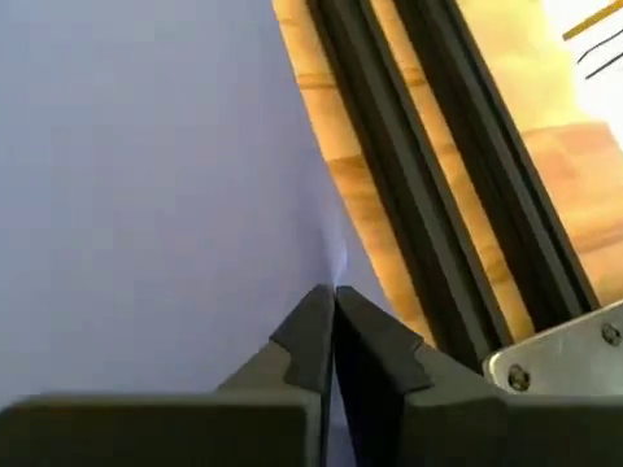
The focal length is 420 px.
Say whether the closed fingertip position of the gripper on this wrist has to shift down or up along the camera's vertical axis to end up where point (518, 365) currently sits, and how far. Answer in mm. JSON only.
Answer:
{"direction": "down", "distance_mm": 29}

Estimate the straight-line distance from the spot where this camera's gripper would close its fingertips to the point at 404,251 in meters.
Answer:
0.075

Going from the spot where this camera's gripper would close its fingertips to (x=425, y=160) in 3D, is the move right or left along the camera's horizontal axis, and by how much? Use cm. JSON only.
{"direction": "right", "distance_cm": 4.2}

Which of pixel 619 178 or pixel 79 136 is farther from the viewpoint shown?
pixel 619 178

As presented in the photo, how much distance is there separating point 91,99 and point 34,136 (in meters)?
0.024

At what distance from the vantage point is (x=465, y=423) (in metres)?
0.042

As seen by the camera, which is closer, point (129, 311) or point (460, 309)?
point (129, 311)

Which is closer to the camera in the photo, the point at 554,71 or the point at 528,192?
the point at 528,192

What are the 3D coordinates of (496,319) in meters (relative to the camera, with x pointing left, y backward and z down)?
(-0.075, -0.173, 0.035)

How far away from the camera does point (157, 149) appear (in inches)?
6.00

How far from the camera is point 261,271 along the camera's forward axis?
150 mm

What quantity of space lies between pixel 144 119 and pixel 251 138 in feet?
0.132

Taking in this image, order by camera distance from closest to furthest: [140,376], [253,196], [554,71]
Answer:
[140,376] < [253,196] < [554,71]

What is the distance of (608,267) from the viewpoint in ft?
0.715

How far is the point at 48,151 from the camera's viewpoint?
140 millimetres

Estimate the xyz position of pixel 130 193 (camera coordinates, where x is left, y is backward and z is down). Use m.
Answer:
(0.063, -0.144, -0.014)

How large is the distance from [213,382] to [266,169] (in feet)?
0.263

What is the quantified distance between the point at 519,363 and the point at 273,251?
9.9 cm

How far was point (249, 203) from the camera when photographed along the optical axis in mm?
157

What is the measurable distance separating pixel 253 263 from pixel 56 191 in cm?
7.0

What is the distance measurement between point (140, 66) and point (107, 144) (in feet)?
0.121

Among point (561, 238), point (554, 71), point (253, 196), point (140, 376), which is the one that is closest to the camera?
point (140, 376)

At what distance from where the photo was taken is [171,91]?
0.532ft

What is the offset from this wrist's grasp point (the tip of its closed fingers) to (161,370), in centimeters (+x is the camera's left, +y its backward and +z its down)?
(5.4, -1.9, 2.4)

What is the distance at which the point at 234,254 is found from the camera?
14.8cm

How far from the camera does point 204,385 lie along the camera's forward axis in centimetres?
13.1

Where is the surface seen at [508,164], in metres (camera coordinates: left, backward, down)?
(-0.093, -0.202, -0.033)
